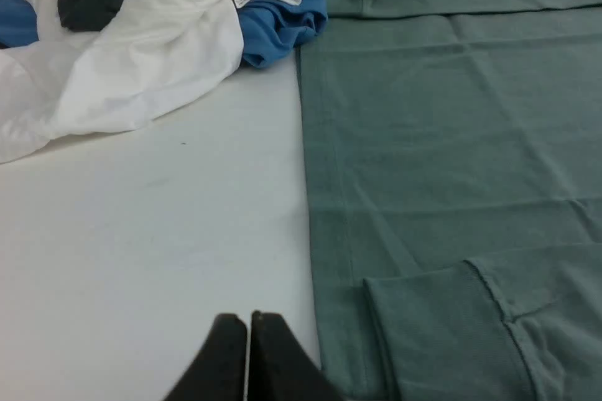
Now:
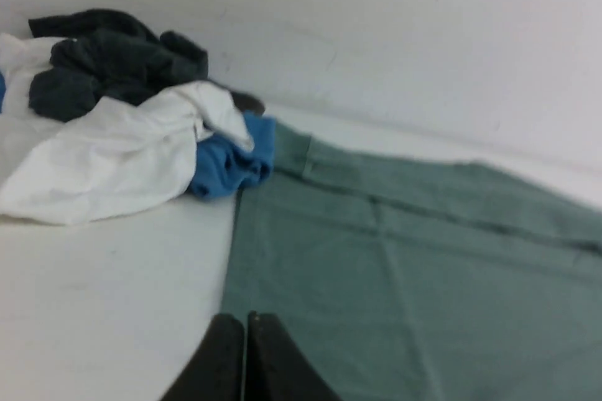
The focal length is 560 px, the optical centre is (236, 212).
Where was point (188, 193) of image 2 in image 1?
[243, 66]
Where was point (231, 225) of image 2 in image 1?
[296, 85]
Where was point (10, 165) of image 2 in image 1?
[59, 84]
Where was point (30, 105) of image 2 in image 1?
[62, 24]
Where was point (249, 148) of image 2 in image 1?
[295, 2]
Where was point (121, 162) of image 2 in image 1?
[165, 53]
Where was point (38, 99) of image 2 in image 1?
[69, 16]
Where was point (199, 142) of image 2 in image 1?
[239, 10]
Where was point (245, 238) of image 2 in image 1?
[314, 93]
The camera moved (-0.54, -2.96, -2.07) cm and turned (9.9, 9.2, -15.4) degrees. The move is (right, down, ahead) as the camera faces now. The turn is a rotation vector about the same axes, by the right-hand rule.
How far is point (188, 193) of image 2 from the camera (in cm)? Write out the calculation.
In image 1: (243, 66)
Lens distortion: small
With the camera's turn undone = (243, 66) rotated by (-9.9, -9.2, 15.4) degrees = (180, 159)
Shift in y = 159 − 193 = -34 px
Pixels from centre = 159 − 212 = -53 px
Depth = (focal length × move down − pixels from centre × move ahead) / shift = (560 × (-2.96) − (-53) × (-2.07)) / (-34) = (-1657.6 − 109.71) / (-34) = -1767.31 / (-34) = 52.0 cm
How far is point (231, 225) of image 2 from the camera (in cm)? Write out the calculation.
In image 1: (296, 85)
Lens distortion: small
With the camera's turn undone = (296, 85) rotated by (-9.9, -9.2, 15.4) degrees = (224, 191)
Shift in y = 191 − 225 = -34 px
Pixels from centre = 191 − 212 = -21 px
Depth = (focal length × move down − pixels from centre × move ahead) / shift = (560 × (-2.96) − (-21) × (-2.07)) / (-34) = (-1657.6 − 43.47) / (-34) = -1701.07 / (-34) = 50.0 cm
